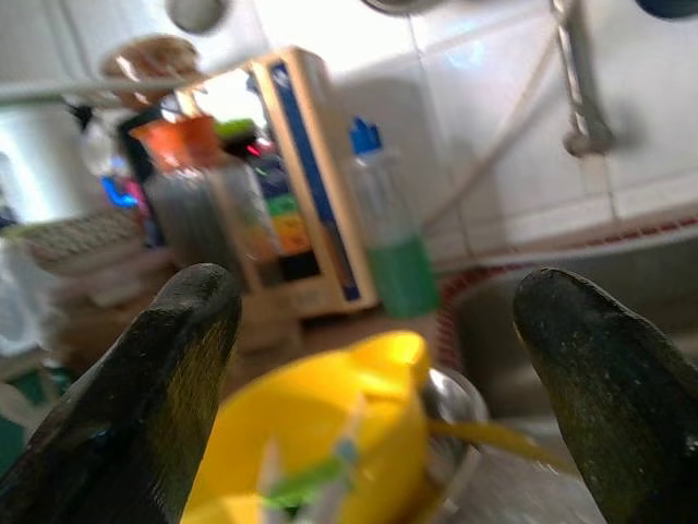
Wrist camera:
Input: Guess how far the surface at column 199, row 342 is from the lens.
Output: 73 millimetres.
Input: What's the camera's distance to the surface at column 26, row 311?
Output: 397 millimetres.
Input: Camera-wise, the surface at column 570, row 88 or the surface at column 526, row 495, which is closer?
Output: The surface at column 526, row 495.
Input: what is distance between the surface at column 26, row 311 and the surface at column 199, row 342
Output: 424 millimetres.
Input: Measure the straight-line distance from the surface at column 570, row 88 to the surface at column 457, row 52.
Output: 141 millimetres.
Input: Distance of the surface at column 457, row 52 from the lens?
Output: 542 millimetres.
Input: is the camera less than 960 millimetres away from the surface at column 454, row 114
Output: Yes.
